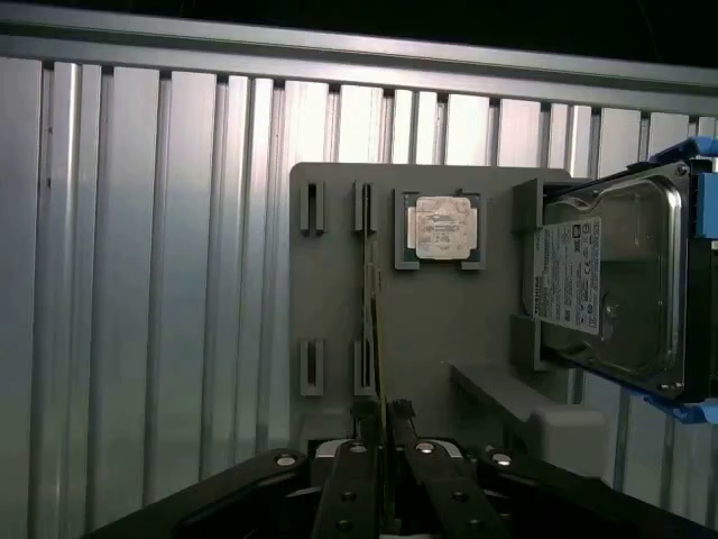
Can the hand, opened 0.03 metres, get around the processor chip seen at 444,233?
no
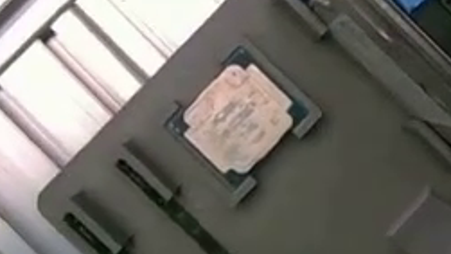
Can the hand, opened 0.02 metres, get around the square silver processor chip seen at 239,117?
no
